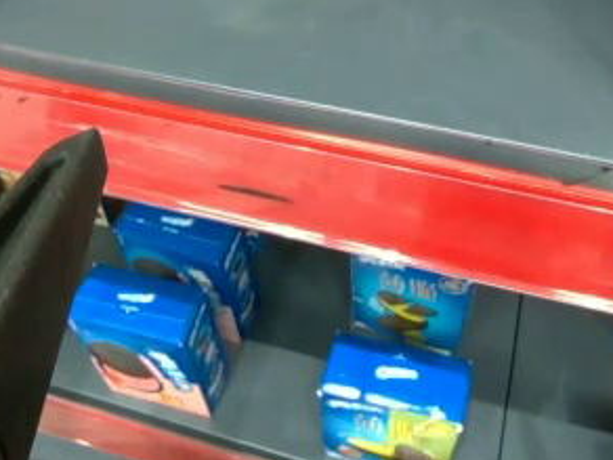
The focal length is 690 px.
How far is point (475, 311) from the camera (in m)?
0.620
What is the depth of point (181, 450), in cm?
58.2
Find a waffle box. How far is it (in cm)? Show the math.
Pixel: (395, 389)
Endpoints: (319, 389), (462, 424)
Size in the image = √((462 - 319)² + (424 - 389)²) = 147 px
True size ≈ 9.4 cm
Depth = focal length × true size / size in the image = 690 × 9.4 / 147 = 44.1 cm
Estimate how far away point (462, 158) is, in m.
0.224
